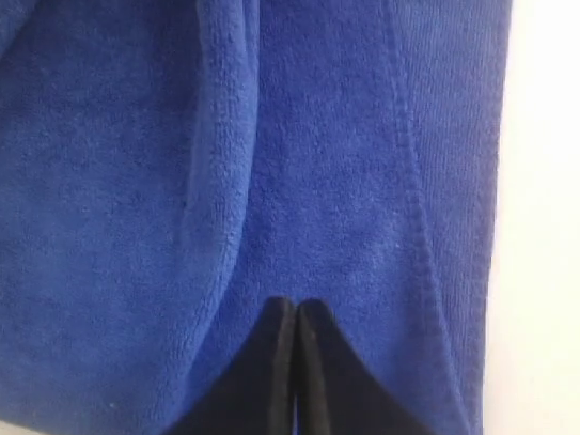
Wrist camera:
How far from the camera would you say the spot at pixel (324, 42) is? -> About 17.9 centimetres
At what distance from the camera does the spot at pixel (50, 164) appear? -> About 18.1 centimetres
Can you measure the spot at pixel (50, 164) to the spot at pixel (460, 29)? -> About 14.6 centimetres
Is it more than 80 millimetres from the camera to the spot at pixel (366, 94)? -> Yes
